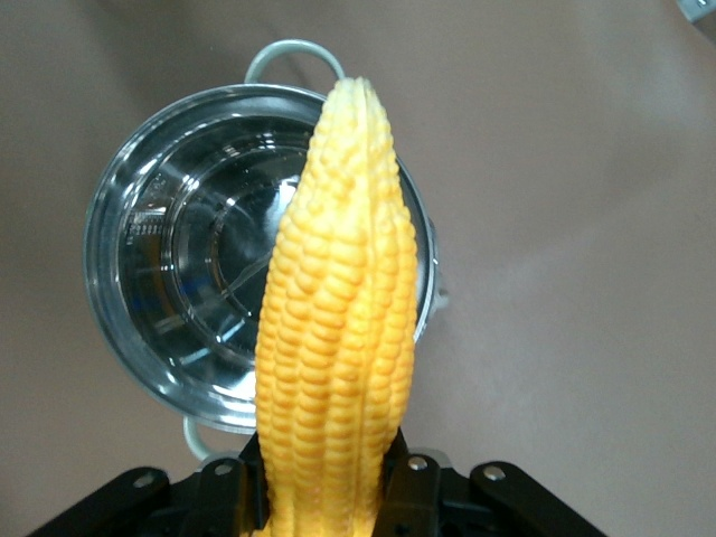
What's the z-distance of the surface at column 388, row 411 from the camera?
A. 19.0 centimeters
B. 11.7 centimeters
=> B. 11.7 centimeters
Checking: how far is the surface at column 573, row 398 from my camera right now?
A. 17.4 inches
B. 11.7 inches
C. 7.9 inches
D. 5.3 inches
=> A. 17.4 inches
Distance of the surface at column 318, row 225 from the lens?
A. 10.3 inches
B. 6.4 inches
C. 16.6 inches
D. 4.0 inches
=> D. 4.0 inches
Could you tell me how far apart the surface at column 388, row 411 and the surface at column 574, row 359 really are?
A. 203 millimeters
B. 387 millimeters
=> B. 387 millimeters
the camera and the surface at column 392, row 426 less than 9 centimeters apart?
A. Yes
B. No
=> B. No
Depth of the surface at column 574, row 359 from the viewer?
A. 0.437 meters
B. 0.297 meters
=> A. 0.437 meters
